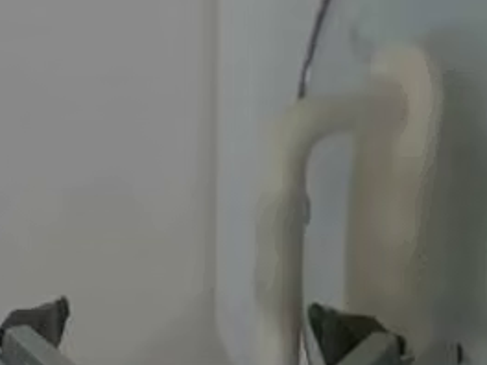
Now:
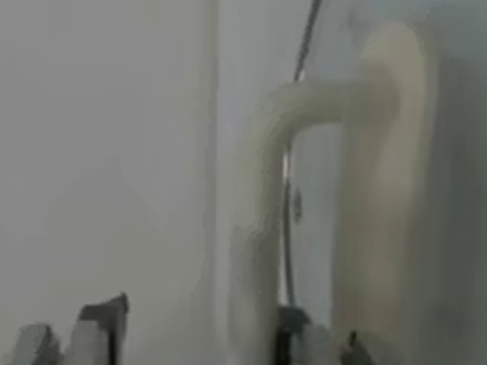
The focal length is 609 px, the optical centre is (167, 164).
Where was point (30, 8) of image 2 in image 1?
[37, 22]
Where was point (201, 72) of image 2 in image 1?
[203, 83]
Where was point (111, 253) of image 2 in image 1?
[116, 258]
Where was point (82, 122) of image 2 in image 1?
[87, 132]
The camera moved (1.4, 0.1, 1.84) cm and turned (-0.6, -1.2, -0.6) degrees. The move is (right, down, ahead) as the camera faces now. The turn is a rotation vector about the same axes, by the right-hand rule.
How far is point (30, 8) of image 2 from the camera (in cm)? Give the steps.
Match in image 1: (37, 22)
Lens distortion: small
Corrected for the turn = (37, 22) rotated by (0.6, 1.2, 0.6) degrees = (51, 15)
Parallax in x = 51 − 30 = 21 px
Pixels from centre = 51 − 167 = -116 px
Depth = (focal length × move right − pixels from centre × move ahead) / parallax = (609 × 1.4 − (-116) × 1.84) / 21 = (852.6 − (-213.44)) / 21 = 1066.04 / 21 = 50.8 cm
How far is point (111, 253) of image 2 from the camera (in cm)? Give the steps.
Match in image 1: (116, 258)
Lens distortion: small
Corrected for the turn = (116, 258) rotated by (0.6, 1.2, 0.6) degrees = (128, 251)
Parallax in x = 128 − 111 = 17 px
Pixels from centre = 128 − 167 = -39 px
Depth = (focal length × move right − pixels from centre × move ahead) / parallax = (609 × 1.4 − (-39) × 1.84) / 17 = (852.6 − (-71.76)) / 17 = 924.36 / 17 = 54.4 cm
